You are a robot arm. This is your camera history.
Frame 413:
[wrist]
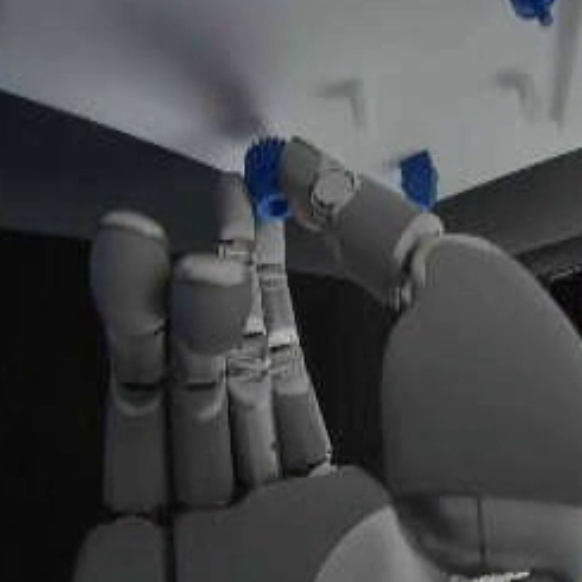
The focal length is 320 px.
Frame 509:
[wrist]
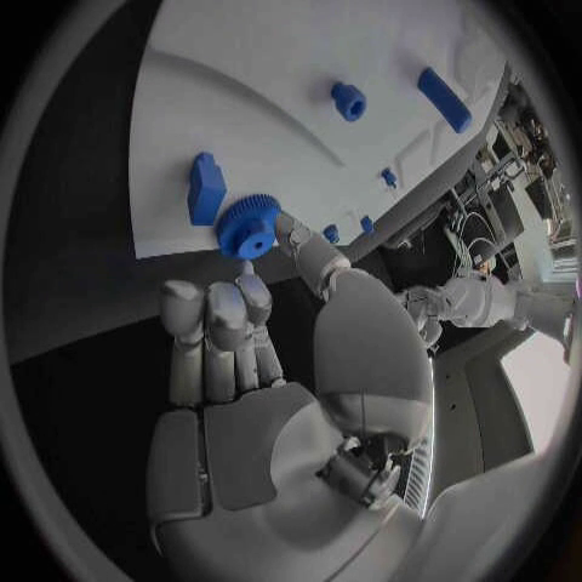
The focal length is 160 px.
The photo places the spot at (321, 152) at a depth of 4.2 inches.
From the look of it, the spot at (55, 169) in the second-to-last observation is 5.5 inches from the camera.
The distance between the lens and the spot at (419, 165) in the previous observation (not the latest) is 6.3 inches.
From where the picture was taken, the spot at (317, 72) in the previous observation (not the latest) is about 4.2 inches away.
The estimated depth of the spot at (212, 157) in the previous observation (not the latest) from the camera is 5.8 inches.
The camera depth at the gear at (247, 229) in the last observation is 4.8 inches.
